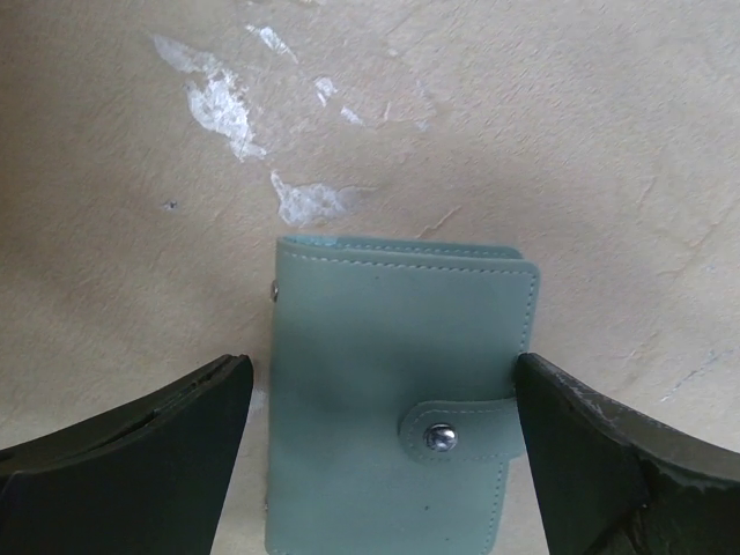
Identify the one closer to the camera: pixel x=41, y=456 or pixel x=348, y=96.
Pixel x=41, y=456 is the nearer one.
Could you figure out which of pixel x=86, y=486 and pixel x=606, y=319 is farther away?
Pixel x=606, y=319 is further.
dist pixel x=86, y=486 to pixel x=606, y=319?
0.149 meters
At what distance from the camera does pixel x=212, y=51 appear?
0.141 meters.
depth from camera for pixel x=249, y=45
Depth: 0.141 meters.
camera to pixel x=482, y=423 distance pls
The camera is 0.148 meters from pixel x=482, y=423.
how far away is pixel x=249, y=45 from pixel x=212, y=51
Straight line: 0.010 meters.
